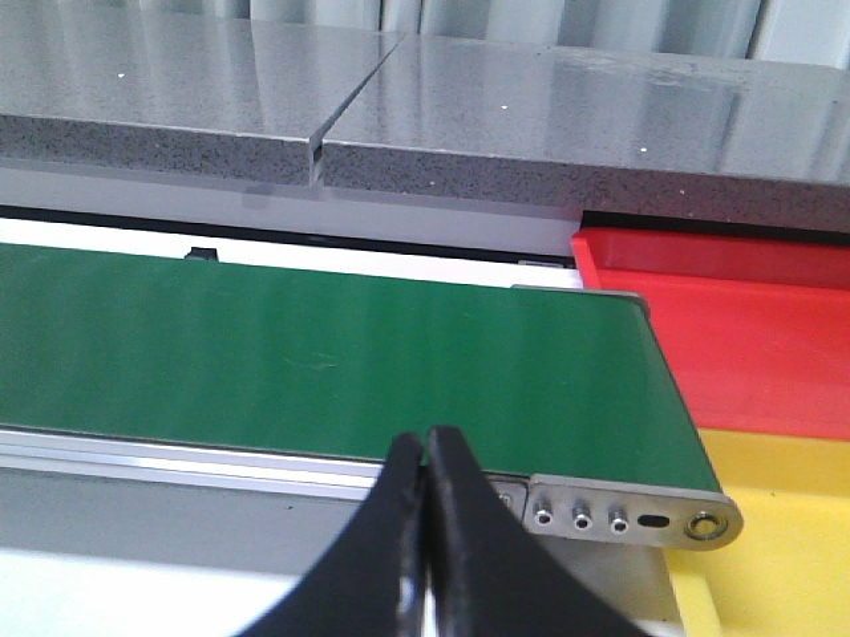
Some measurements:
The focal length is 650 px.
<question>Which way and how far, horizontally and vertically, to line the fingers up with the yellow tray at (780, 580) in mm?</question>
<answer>right 158 / down 151</answer>
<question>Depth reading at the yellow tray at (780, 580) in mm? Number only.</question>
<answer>298</answer>
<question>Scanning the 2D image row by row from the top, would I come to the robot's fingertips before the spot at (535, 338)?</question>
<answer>no</answer>
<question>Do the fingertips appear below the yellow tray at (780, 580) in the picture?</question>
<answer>no</answer>
